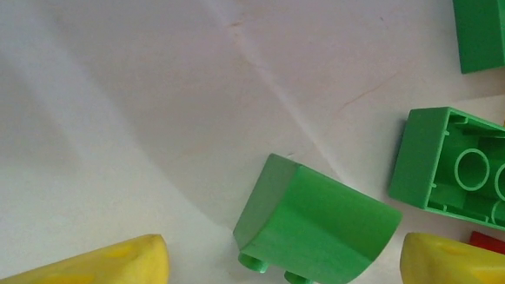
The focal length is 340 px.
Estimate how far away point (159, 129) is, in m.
0.103
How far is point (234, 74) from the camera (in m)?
0.108
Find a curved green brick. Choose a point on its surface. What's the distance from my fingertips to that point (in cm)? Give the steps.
Where the fingertips would meet: pixel (284, 251), depth: about 9.4 cm
Curved green brick: pixel (312, 220), depth: about 8.5 cm
Ahead = object depth - fingertip depth = 8.5 - 9.4 = -0.9 cm
Right of the fingertips: about 0.7 cm
Down from the fingertips: about -1.1 cm
Total distance = sqrt(ahead^2 + right^2 + down^2) = sqrt((-0.9)^2 + 0.7^2 + (-1.1)^2) = 1.6 cm
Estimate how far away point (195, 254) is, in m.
0.105
